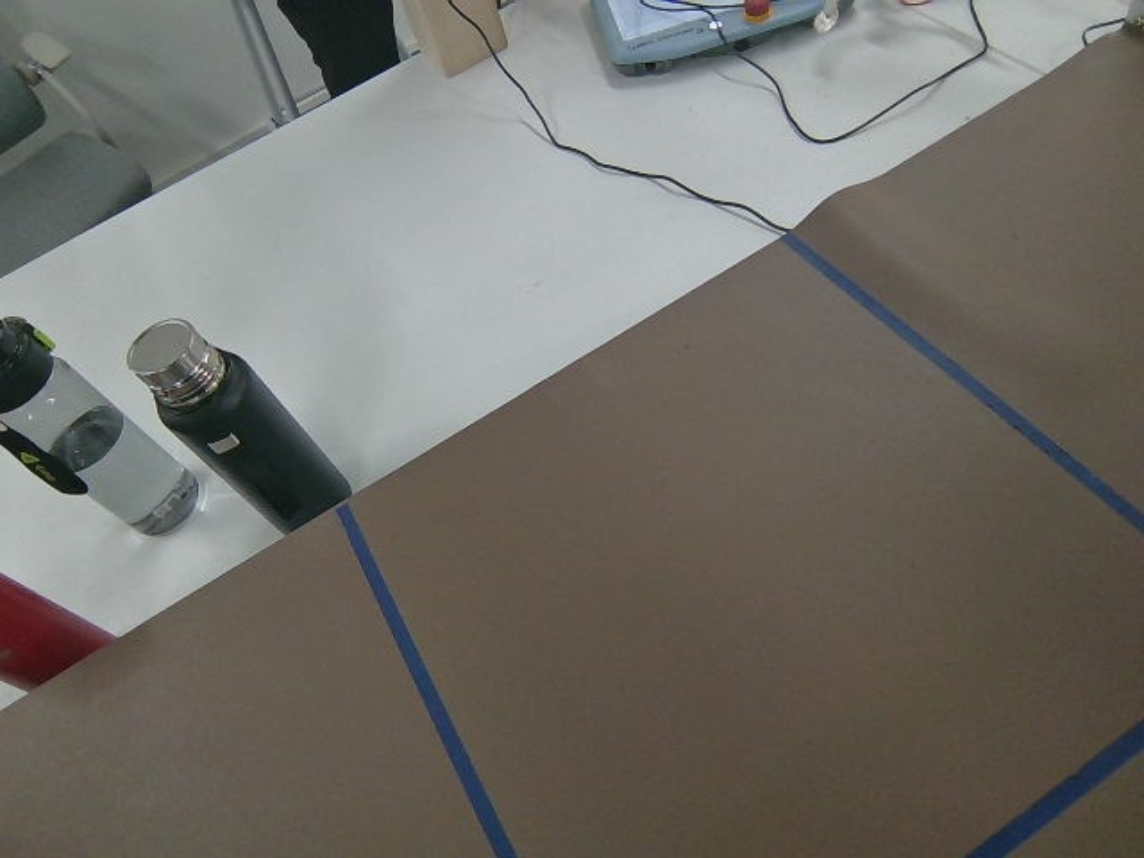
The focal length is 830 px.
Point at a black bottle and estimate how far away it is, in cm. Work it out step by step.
Pixel: (211, 401)
Endpoints: (198, 455), (270, 393)
Size in pixels = sqrt((270 - 198)^2 + (455 - 393)^2) = 95 px
Real size ≈ 6.6 cm
Depth = focal length * real size / size in pixels = 830 * 6.6 / 95 = 57.7 cm
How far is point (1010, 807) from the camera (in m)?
0.413
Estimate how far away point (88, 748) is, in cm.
53.9
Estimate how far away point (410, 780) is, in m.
0.484
